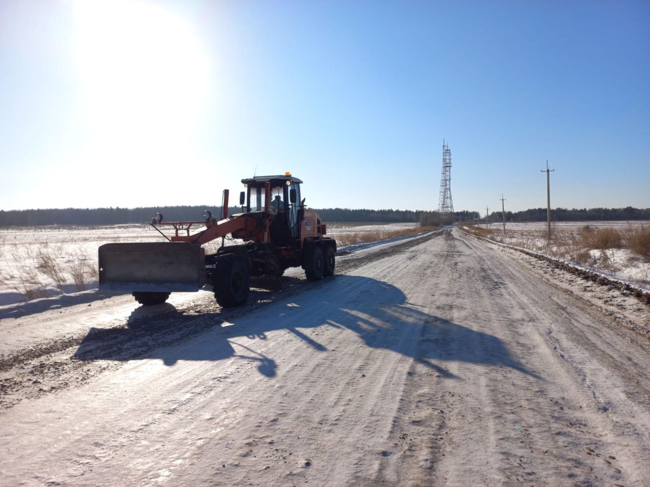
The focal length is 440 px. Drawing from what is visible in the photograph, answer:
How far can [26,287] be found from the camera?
10531 millimetres

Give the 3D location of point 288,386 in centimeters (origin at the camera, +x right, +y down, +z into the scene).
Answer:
(-38, 149, 454)

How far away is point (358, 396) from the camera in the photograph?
14.0 ft

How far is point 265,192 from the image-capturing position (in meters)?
11.5

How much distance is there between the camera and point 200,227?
10.9 m

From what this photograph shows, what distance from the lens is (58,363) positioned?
17.5 ft

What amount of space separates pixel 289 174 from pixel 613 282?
887cm

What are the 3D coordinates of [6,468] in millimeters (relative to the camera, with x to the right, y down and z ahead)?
(-2222, 1573, 3062)

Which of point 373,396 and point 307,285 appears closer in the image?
point 373,396

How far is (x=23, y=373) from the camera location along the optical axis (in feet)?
16.5

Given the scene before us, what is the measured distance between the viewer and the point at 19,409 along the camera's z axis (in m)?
4.04

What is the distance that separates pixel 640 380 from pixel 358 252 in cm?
2028

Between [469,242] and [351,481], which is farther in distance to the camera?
[469,242]

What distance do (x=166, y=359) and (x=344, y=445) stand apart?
302cm

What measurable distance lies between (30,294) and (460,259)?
52.7 ft

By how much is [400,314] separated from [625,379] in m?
3.84

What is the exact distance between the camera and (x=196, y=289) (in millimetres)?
8242

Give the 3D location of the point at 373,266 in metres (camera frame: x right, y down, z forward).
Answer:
(1.89, 0.88, 17.08)

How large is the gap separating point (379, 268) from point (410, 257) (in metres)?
4.94

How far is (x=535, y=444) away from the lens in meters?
3.36

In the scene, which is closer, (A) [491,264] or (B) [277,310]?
(B) [277,310]

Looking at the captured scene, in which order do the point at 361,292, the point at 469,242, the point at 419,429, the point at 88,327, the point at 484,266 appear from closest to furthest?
1. the point at 419,429
2. the point at 88,327
3. the point at 361,292
4. the point at 484,266
5. the point at 469,242

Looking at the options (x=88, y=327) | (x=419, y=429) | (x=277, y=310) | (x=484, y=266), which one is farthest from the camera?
(x=484, y=266)
